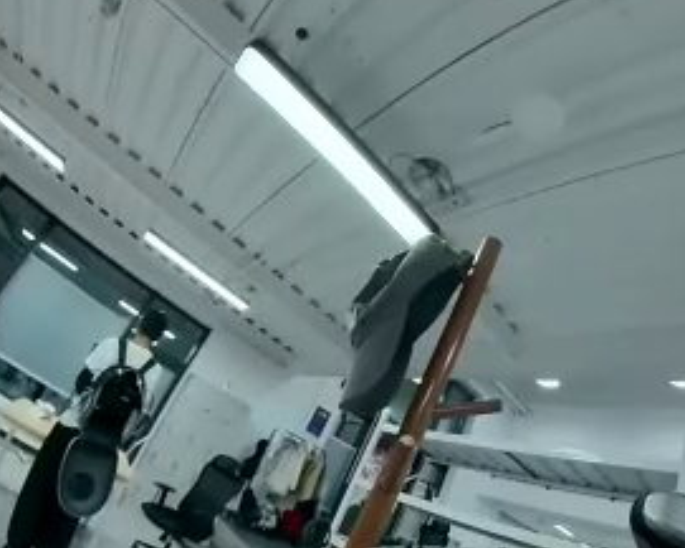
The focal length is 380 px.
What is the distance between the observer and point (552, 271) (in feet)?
6.869

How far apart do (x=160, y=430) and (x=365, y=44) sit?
456.9 cm

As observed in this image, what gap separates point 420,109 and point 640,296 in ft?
5.291

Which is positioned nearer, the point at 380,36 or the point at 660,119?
the point at 660,119

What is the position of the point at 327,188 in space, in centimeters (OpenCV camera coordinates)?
(-10.2, -55.8, 254.8)

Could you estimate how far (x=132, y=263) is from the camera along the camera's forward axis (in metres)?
5.036

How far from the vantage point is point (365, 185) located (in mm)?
1820

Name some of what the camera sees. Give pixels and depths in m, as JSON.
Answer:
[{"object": "stand", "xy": [425, 397], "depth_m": 0.443}]

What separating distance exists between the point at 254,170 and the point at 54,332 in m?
3.686

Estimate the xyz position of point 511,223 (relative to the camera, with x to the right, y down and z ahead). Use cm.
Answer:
(91.6, -30.8, 201.0)

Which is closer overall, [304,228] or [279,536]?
[304,228]

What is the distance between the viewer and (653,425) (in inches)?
103.36

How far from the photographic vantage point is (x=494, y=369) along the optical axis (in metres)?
3.085

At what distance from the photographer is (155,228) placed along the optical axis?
14.212 ft

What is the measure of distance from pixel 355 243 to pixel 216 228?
5.067 ft

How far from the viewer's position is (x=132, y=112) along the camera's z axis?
286.4 centimetres

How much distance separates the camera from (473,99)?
161.8 centimetres

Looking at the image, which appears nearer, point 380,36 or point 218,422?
point 380,36
